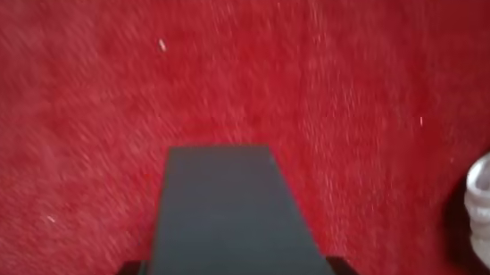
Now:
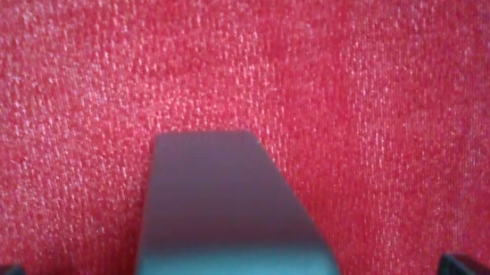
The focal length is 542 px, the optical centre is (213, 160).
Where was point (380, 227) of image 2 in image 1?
[331, 246]
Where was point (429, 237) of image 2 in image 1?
[367, 256]
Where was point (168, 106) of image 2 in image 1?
hidden
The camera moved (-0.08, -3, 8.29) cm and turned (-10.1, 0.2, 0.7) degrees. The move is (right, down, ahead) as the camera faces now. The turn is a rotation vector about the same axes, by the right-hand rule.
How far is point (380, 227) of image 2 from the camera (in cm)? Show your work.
In image 1: (331, 246)
Lens distortion: small
Without the rotation = (331, 246) rotated by (10.1, -0.2, -0.7) degrees = (328, 148)
Disparity in y = 148 - 227 = -79 px
Pixels from centre = 148 - 160 = -12 px
Depth = (focal length × move down - pixels from centre × move ahead) / disparity = (542 × (-3) - (-12) × 8.29) / (-79) = (-1626 - (-99.48)) / (-79) = -1526.52 / (-79) = 19.3 cm
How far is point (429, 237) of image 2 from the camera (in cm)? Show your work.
In image 1: (367, 256)
Lens distortion: small
Without the rotation = (367, 256) rotated by (10.1, -0.2, -0.7) degrees = (363, 158)
Disparity in y = 158 - 237 = -79 px
Pixels from centre = 158 - 160 = -2 px
Depth = (focal length × move down - pixels from centre × move ahead) / disparity = (542 × (-3) - (-2) × 8.29) / (-79) = (-1626 - (-16.58)) / (-79) = -1609.42 / (-79) = 20.4 cm
